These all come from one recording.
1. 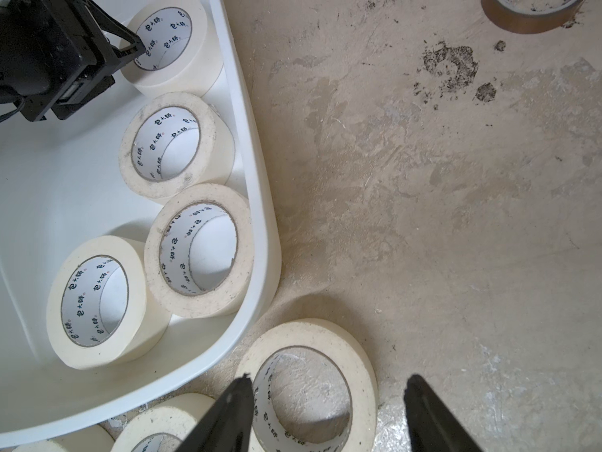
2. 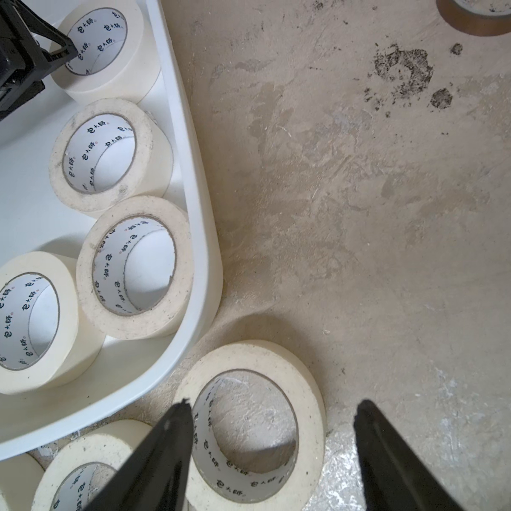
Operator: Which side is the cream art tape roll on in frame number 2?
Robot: left
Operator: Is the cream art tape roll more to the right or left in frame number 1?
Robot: left
